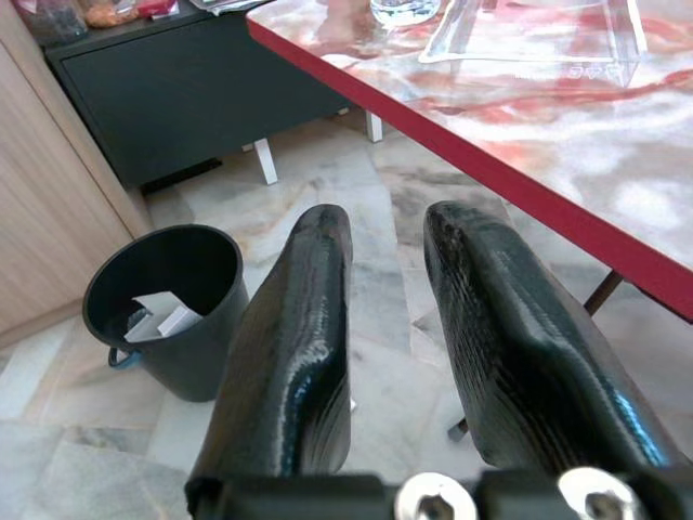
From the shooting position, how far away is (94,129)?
0.993 meters

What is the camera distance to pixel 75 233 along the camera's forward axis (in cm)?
95.7

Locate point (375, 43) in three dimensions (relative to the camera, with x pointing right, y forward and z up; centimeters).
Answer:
(1.9, 29.5, 14.3)

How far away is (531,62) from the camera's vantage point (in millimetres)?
255

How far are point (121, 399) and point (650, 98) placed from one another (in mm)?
1053

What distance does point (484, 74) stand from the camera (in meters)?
0.251

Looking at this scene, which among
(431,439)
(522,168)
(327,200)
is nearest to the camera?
(522,168)

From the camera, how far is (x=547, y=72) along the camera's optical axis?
245 mm

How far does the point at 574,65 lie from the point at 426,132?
0.094m

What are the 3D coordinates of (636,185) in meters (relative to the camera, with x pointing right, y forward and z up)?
(0.115, 0.174, 0.028)

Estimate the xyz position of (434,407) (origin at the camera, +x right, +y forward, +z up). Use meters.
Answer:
(0.177, 0.882, -0.304)

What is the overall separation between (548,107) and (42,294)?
1.138m

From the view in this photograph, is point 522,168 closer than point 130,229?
Yes

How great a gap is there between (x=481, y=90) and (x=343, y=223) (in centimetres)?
18.6

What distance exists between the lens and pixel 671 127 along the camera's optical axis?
0.651 feet

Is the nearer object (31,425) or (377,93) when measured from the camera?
(377,93)

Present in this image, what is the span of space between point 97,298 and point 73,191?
0.242m

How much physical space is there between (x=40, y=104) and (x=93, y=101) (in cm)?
18.3

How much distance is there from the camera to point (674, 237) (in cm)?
15.5

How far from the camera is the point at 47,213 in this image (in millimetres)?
906

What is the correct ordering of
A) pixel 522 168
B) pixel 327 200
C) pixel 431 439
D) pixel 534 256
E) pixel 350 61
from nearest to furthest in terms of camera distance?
pixel 534 256, pixel 522 168, pixel 350 61, pixel 431 439, pixel 327 200

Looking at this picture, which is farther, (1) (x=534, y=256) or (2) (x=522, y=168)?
(2) (x=522, y=168)

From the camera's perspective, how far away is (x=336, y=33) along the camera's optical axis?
319 mm
